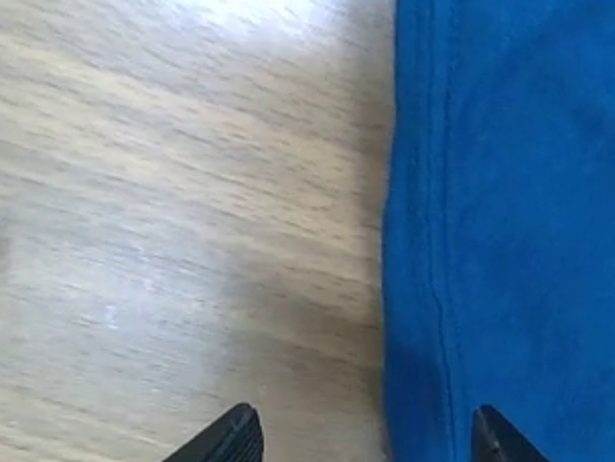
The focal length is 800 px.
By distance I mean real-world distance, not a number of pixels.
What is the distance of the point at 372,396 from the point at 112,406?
5.6 cm

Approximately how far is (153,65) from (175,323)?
0.052 meters

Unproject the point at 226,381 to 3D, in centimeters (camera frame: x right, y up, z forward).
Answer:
(-1.7, -3.3, 17.1)

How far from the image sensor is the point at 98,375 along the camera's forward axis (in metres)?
0.173

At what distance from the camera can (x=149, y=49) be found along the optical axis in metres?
0.159

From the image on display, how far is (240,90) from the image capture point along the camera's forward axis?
6.28 inches

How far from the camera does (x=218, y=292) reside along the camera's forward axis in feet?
0.550

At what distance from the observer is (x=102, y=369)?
172 millimetres

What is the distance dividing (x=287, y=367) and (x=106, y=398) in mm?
40

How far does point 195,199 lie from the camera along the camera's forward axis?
0.164 metres

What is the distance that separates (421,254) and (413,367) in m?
0.025

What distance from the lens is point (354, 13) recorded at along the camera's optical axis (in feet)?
0.510

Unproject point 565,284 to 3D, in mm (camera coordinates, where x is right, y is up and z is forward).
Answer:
(54, -11, 161)

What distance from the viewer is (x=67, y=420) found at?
0.175 meters

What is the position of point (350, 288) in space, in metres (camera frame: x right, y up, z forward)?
(0.009, -0.012, 0.166)

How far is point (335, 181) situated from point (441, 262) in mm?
27

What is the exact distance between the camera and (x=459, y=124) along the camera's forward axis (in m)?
0.158
